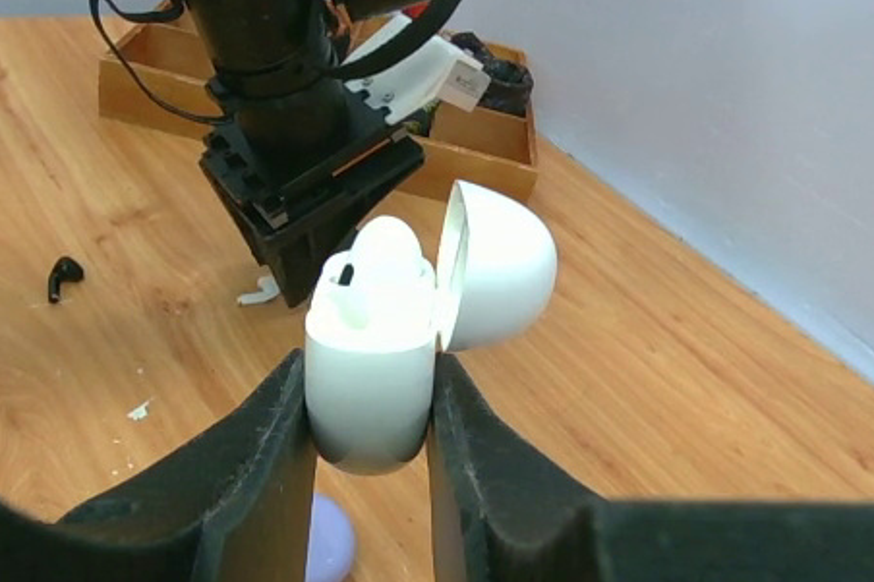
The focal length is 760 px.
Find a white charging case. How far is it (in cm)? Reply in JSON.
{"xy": [379, 325], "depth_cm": 11.2}
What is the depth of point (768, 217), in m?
0.629
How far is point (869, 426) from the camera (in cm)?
51.7
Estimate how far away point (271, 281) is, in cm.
48.1
